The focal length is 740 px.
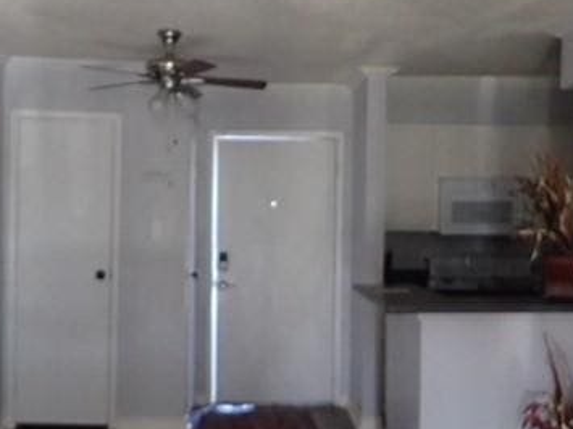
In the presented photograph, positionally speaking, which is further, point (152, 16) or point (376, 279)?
point (376, 279)

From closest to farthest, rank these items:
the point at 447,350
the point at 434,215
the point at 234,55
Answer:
the point at 447,350
the point at 234,55
the point at 434,215

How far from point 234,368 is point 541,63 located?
2.82 metres

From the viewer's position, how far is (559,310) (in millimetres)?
3111

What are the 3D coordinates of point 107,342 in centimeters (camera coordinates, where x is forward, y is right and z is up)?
(467, -115, -82)

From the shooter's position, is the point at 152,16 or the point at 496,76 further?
the point at 496,76

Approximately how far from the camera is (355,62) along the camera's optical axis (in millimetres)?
4412

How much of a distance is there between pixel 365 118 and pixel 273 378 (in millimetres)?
1943

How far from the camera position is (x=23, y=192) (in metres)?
4.63

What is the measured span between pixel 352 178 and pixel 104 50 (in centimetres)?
187

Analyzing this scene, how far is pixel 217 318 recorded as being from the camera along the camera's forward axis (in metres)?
5.23

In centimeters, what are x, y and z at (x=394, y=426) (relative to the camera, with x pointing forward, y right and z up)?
(366, 54, -106)

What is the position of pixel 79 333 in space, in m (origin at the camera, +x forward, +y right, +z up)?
(4.65, -1.32, -0.76)

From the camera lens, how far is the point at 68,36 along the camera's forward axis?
3877mm

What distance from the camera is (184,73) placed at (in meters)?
3.42

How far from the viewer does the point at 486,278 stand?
396 centimetres

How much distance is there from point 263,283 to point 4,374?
1839 mm

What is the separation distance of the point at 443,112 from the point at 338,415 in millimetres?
2181

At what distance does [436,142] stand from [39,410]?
3.14 metres

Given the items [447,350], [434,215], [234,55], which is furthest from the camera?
[434,215]

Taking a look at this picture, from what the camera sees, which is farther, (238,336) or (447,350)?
(238,336)

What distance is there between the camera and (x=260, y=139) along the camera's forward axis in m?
5.22

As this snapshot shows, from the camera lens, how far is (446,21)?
3590 mm
